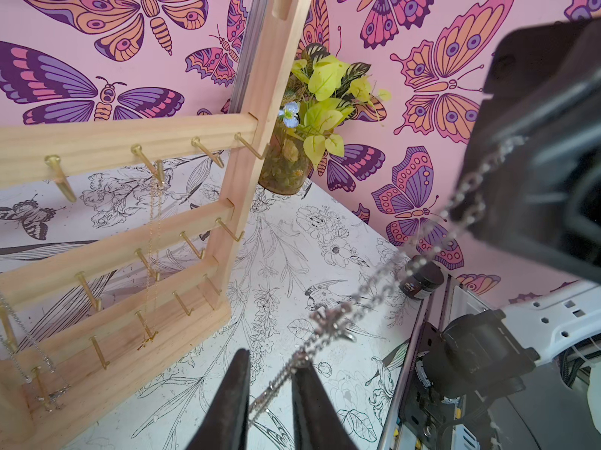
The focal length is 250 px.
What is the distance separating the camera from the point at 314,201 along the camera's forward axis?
2.190 feet

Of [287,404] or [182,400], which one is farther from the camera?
[287,404]

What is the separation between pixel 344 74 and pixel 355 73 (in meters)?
0.025

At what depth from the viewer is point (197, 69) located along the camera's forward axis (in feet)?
2.079

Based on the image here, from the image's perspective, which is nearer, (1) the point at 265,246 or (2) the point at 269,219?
(1) the point at 265,246

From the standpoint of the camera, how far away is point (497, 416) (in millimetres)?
447

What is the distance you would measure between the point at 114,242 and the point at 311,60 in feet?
1.811

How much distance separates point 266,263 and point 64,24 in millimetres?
520

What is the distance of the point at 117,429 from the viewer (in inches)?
9.46

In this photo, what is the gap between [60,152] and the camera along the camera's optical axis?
4.46 inches

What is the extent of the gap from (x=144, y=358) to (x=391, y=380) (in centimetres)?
35.9

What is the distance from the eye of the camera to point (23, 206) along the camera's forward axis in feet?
1.108

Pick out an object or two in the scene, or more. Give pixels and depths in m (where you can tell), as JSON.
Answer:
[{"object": "small dark jar", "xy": [421, 279], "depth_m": 0.533}, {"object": "thread-thin gold chain", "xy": [154, 242]}, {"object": "silver chain necklace", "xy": [331, 321]}, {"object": "pale wooden jewelry display stand", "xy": [80, 144], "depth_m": 0.119}]

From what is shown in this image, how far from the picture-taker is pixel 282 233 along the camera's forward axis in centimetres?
53.8

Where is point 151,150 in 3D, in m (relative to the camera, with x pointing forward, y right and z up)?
(0.149, -0.094, 0.044)

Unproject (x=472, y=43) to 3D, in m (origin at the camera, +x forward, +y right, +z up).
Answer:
(0.497, 0.312, 0.312)

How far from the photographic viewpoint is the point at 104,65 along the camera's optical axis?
46.2cm

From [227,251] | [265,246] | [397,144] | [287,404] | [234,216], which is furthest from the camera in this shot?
[397,144]
